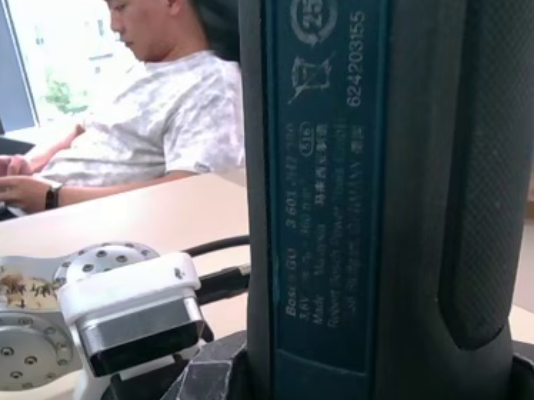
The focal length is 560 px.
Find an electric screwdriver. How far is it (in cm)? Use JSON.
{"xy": [391, 62], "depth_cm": 5.6}
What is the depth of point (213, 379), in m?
0.074
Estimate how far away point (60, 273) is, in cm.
27.2
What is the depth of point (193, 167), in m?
1.110
